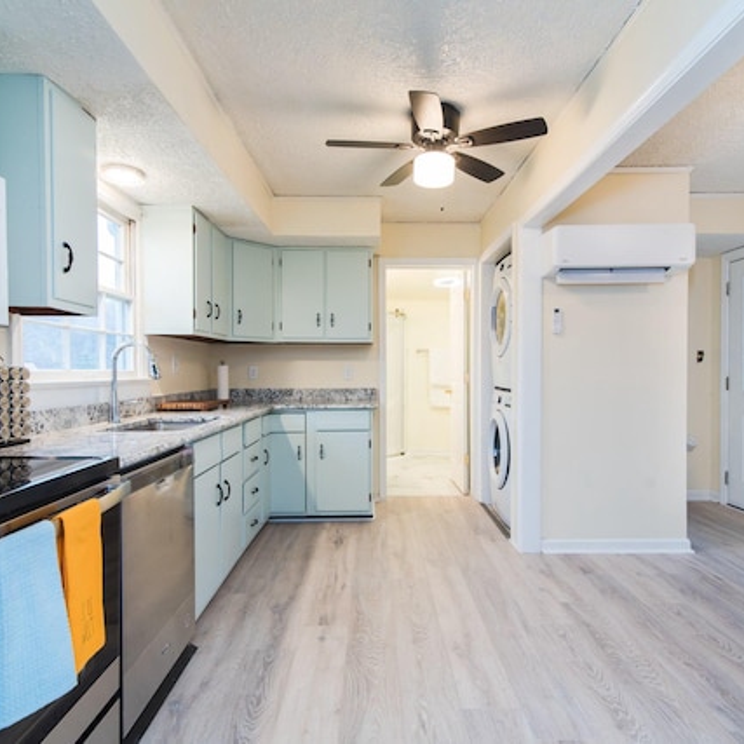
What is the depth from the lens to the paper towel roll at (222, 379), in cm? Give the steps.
Edge pixels: (223, 362), (223, 401)
Real span across the line of sight ≈ 30.6 cm
Span in pixels = 401 - 362 = 39 px
Focal length ≈ 470 px
Distance from the camera = focal length × real span / span in pixels = 470 × 30.6 / 39 = 368.8 cm
